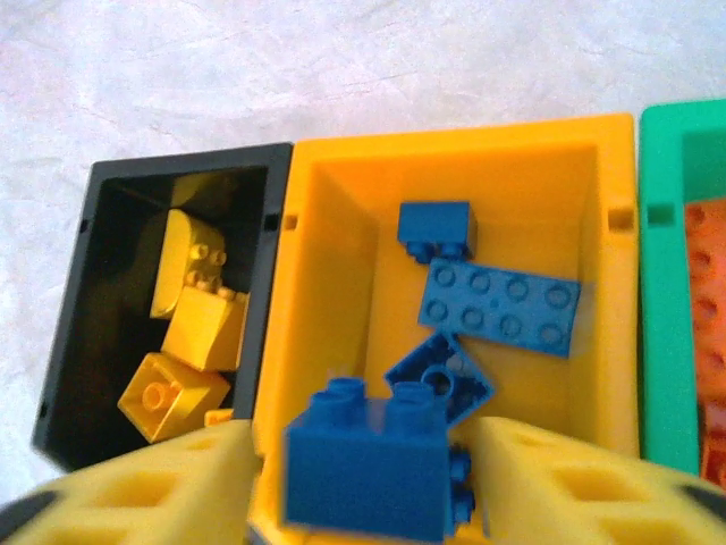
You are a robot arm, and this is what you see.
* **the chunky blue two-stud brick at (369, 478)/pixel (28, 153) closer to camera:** chunky blue two-stud brick at (369, 478)
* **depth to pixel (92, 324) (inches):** 8.7
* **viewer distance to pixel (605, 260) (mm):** 129
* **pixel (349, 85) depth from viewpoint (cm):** 27.3
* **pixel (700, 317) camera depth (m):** 0.133
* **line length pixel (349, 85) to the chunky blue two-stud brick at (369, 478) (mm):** 242
